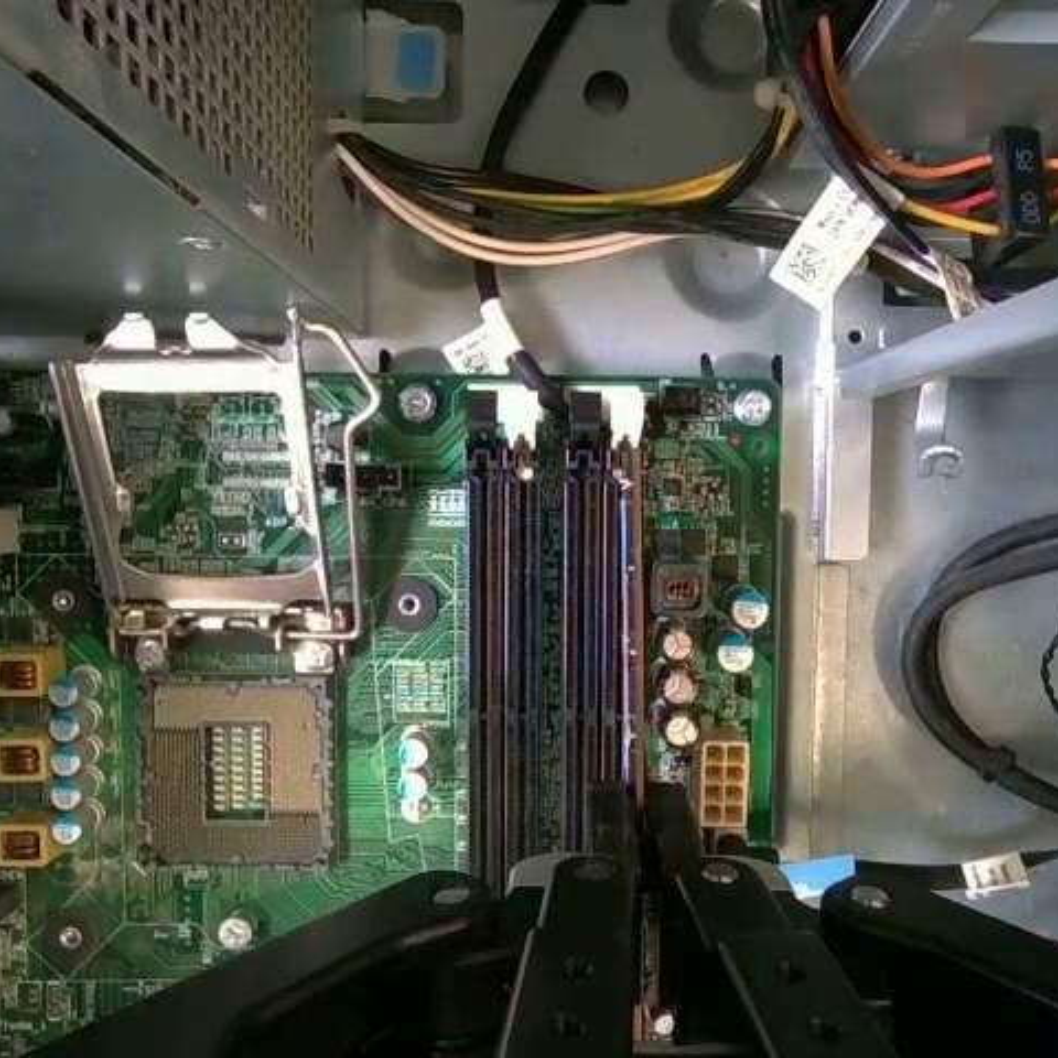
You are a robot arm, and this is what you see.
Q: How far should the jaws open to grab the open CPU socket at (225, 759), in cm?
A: about 4.0 centimetres
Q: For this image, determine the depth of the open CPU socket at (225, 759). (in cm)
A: about 18.8 centimetres
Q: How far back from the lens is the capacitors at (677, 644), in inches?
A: about 7.1 inches
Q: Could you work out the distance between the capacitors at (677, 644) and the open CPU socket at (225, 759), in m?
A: about 0.101 metres
